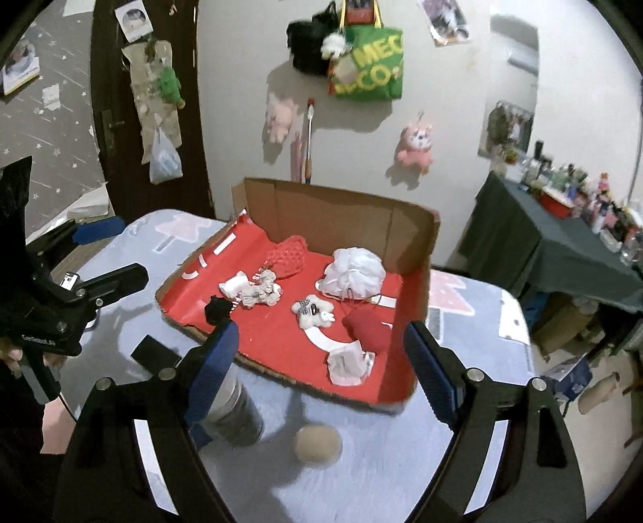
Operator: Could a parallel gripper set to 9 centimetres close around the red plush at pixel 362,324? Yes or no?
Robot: Yes
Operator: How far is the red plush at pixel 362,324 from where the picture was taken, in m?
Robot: 0.315 metres
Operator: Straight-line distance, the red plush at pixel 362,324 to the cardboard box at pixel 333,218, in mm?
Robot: 192 millimetres
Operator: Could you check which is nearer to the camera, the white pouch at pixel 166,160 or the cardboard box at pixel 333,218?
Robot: The cardboard box
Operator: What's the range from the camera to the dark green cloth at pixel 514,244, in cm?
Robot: 69.3 centimetres
